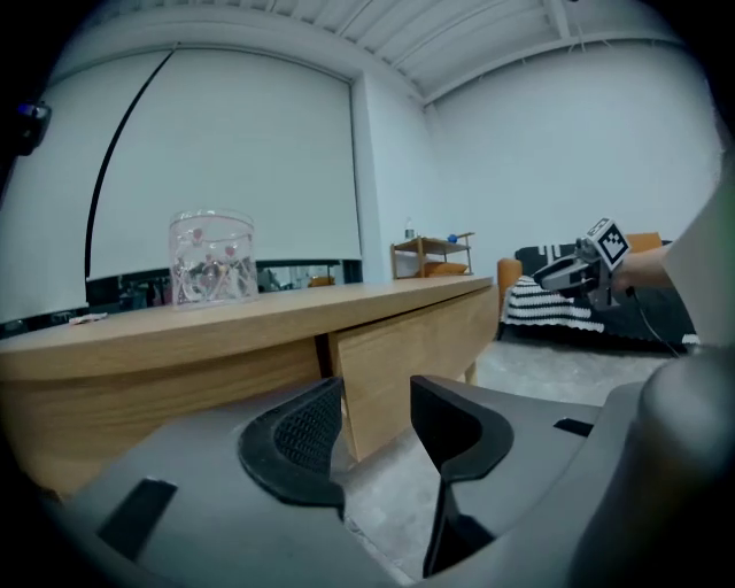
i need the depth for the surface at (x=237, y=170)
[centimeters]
~72 cm
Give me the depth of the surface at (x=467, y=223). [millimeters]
~1566 mm
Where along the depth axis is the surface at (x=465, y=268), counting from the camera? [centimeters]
~120 cm
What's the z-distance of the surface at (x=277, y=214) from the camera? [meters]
~0.90 m
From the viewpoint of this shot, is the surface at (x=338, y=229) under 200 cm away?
yes
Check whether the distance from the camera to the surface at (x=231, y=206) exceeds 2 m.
no
